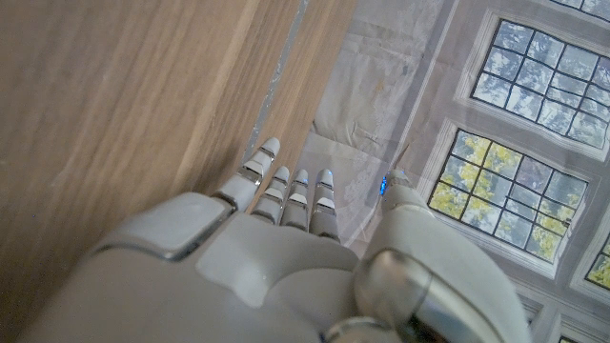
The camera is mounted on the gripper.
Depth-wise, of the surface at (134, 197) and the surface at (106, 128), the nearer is the surface at (106, 128).
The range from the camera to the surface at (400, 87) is 455 mm.
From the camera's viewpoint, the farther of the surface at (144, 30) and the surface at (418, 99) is the surface at (418, 99).
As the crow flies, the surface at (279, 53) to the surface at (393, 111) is 319 mm.
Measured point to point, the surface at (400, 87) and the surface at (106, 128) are 490 mm apart.
